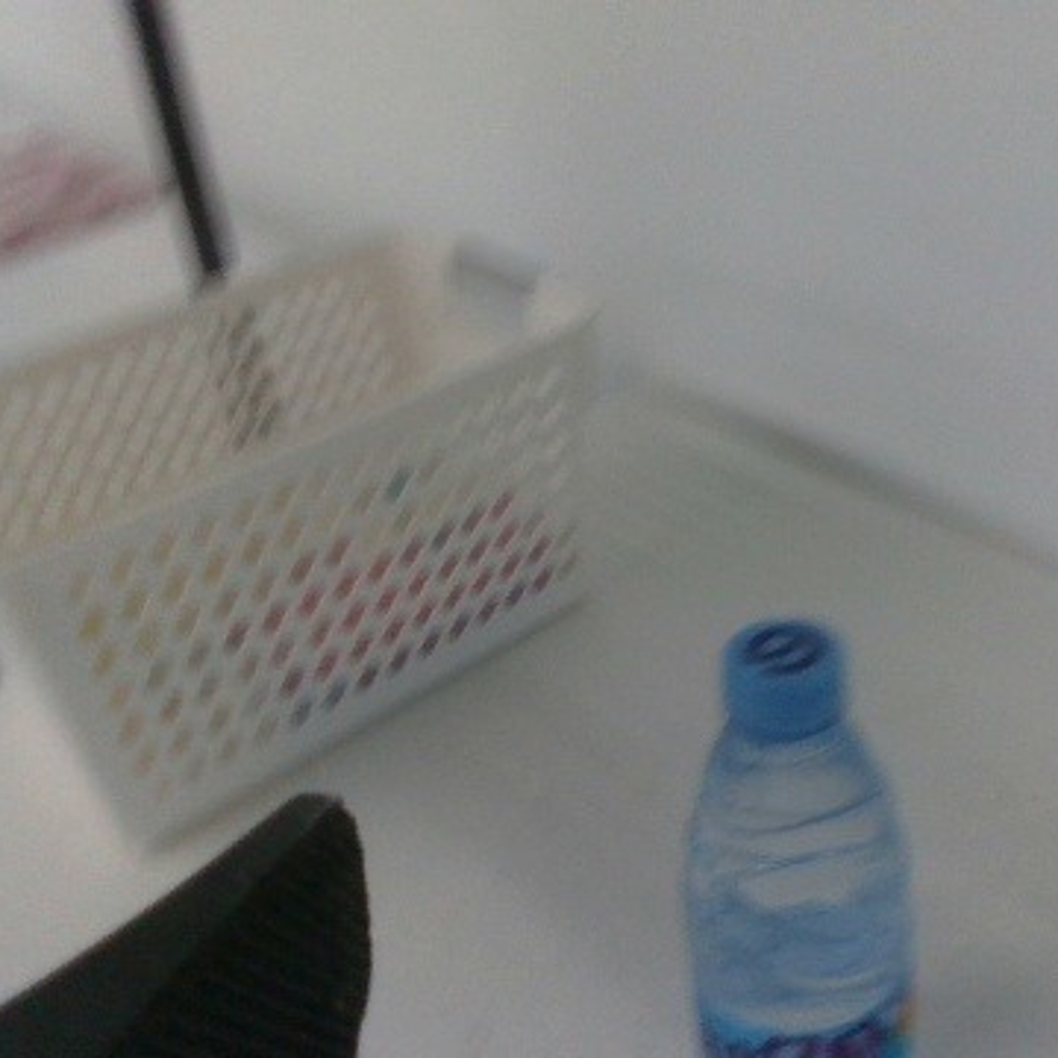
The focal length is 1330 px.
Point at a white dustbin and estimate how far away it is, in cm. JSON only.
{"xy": [263, 504], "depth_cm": 49.0}
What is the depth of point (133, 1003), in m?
0.080
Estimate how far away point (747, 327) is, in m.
0.750
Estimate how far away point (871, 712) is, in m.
0.566
